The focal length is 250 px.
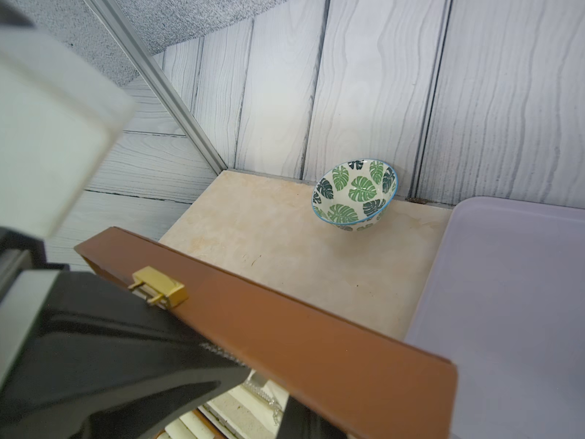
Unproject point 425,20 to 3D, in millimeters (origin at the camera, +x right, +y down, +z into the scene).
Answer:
(135, -187, 252)

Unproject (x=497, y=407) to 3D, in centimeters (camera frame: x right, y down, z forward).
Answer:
(17.7, 15.1, 19.3)

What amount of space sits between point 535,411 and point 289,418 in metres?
0.253

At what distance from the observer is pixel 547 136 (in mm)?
244

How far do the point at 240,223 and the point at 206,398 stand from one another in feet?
1.314

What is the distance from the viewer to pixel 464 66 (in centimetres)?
25.6

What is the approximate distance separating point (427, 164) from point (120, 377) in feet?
1.217

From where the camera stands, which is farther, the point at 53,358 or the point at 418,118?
the point at 418,118

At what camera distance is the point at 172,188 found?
594 mm

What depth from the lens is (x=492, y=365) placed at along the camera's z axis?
8.35 inches

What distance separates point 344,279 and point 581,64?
29.9 cm

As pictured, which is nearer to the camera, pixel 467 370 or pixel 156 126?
pixel 467 370

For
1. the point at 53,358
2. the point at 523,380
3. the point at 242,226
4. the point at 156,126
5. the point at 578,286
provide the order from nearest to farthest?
the point at 53,358, the point at 523,380, the point at 578,286, the point at 242,226, the point at 156,126

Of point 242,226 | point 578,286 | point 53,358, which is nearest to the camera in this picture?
point 53,358

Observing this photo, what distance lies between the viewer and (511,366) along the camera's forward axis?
0.206 metres

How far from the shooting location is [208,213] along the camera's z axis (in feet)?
1.842

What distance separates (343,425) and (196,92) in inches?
22.78

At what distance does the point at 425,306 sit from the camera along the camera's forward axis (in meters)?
0.267

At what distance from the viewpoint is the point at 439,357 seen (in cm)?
6.8

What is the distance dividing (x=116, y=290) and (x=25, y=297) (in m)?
0.022

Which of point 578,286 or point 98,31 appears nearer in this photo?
point 578,286

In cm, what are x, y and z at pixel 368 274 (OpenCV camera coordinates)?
(10.2, 6.9, 31.8)

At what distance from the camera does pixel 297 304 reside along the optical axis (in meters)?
0.094
